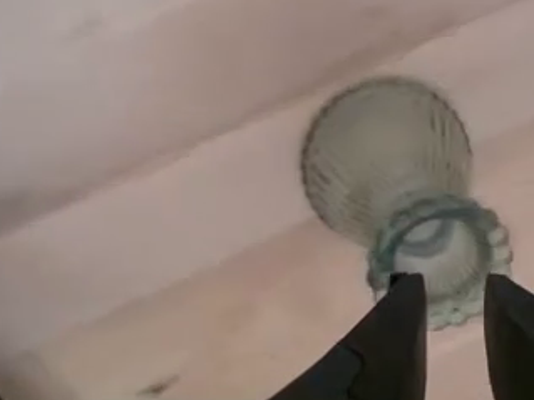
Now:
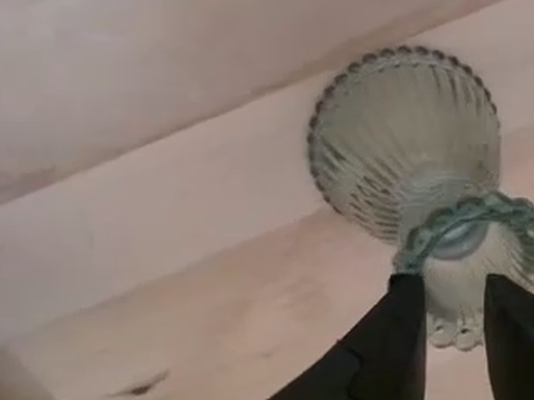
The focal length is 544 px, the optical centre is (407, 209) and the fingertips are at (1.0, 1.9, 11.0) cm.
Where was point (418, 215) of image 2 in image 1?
[383, 216]
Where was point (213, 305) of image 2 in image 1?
[220, 309]
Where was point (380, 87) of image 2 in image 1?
[361, 113]
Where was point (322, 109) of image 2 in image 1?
[311, 139]
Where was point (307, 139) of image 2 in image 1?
[299, 166]
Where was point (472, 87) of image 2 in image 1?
[441, 109]
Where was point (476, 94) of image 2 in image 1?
[444, 114]
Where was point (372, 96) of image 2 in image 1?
[354, 121]
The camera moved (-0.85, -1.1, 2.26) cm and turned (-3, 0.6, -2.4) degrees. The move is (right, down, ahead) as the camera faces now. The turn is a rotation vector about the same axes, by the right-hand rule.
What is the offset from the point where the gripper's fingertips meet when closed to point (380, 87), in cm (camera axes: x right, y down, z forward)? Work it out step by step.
Same point in image 1: (361, 113)
Lens distortion: small
With the camera's turn undone = (361, 113) rotated by (3, -0.6, 2.4) degrees = (359, 81)
Shift in x = 359 - 380 = -21 px
Pixels from centre = 359 - 407 = -48 px
Depth = (focal length * move right - pixels from centre * move ahead) / shift = (544 * (-0.85) - (-48) * 2.26) / (-21) = (-462.4 - (-108.48)) / (-21) = -353.92 / (-21) = 16.9 cm
Right of the camera = (x - centre x) * depth / focal length = (380 - 407) * 16.9 / 544 = -0.8 cm
Down from the camera = (y - centre y) * depth / focal length = (87 - 209) * 16.9 / 544 = -3.8 cm
From the fingertips = (right, down, depth) - fingertips = (-0.8, -3.8, 16.9) - (1.0, 1.9, 11.0) = (-1.8, -5.7, 5.9) cm
Between the fingers? no
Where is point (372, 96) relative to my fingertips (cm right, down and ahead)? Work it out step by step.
Same point in image 1: (354, 121)
Lens distortion: small
With the camera's turn undone = (354, 121) rotated by (3, -0.6, 2.4) degrees = (352, 89)
Shift in x = 352 - 372 = -20 px
Pixels from centre = 352 - 407 = -55 px
Depth = (focal length * move right - pixels from centre * move ahead) / shift = (544 * (-0.85) - (-55) * 2.26) / (-20) = (-462.4 - (-124.3)) / (-20) = -338.1 / (-20) = 16.9 cm
Right of the camera = (x - centre x) * depth / focal length = (372 - 407) * 16.9 / 544 = -1.1 cm
Down from the camera = (y - centre y) * depth / focal length = (96 - 209) * 16.9 / 544 = -3.5 cm
From the fingertips = (right, down, depth) - fingertips = (-1.1, -3.5, 16.9) - (1.0, 1.9, 11.0) = (-2.1, -5.4, 5.9) cm
Between the fingers? no
